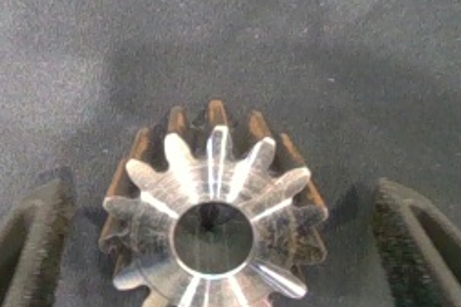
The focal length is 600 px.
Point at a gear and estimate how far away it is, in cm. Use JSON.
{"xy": [211, 231], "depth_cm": 11.3}
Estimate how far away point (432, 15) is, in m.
0.12
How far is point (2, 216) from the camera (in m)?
0.14
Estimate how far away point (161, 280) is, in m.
0.11
